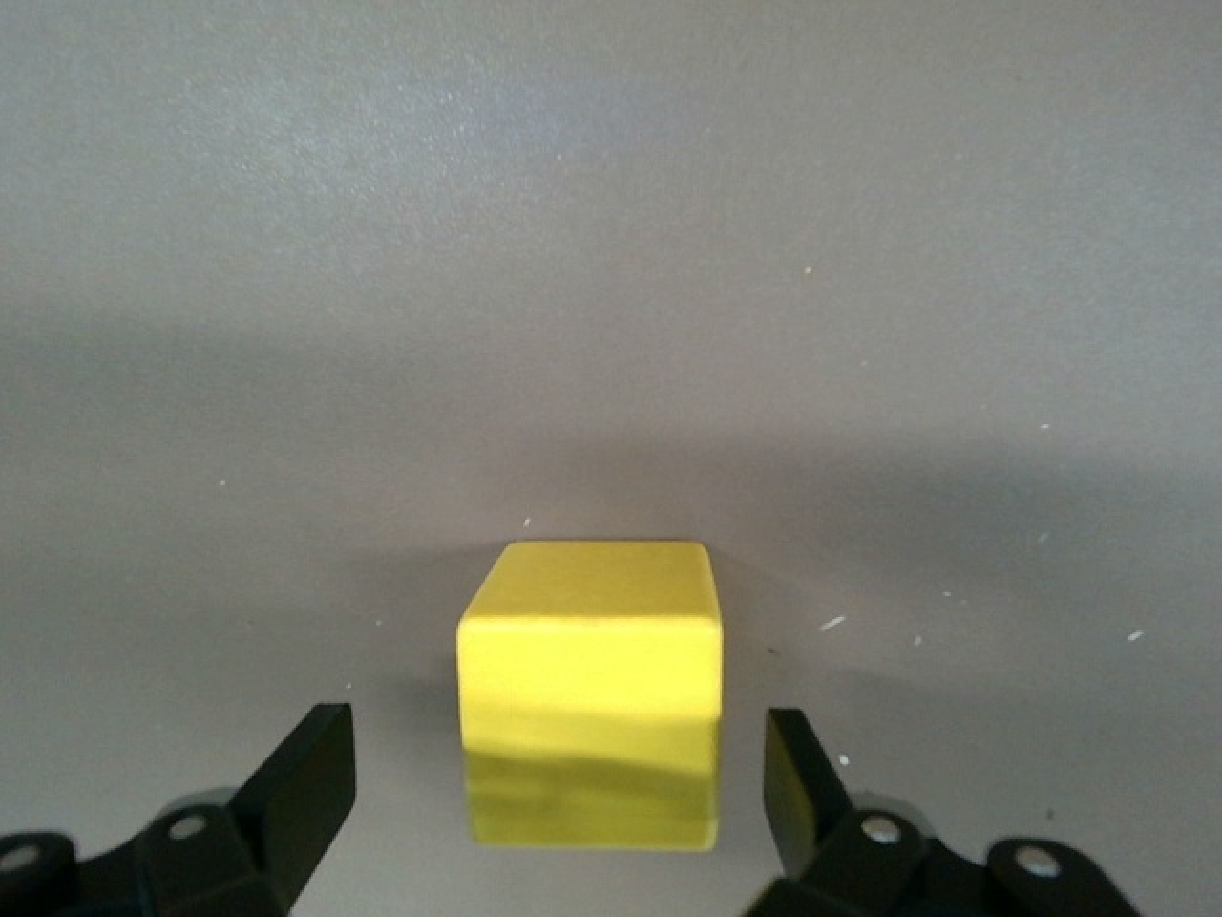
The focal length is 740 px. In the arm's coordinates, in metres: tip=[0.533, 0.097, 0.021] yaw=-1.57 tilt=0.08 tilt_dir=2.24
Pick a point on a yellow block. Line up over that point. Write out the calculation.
Yellow block: at (587, 639)
Spot straight below the gripper: (567, 730)
Gap right in the image ≈ 0.008 m
Gap up in the image ≈ 0.033 m
Image right, in the arm's axes = (cos(yaw), sin(yaw)) = (cos(-1.57), sin(-1.57)) = (0.001, -1.000)
Image up, in the arm's axes = (-sin(yaw), cos(yaw)) = (1.000, 0.001)
Move = gap right × image right + gap up × image up = 0.008 × (0.001, -1.000) + 0.033 × (1.000, 0.001) = (0.033, -0.008) m
New position = tip + move = (0.533, 0.097) + (0.033, -0.008) = (0.566, 0.089) m
Length of the move = √(0.033² + (-0.008)²) = 0.034 m
Lined up before the move (within 0.02 m)? 0.034 ≥ 0.02, so no
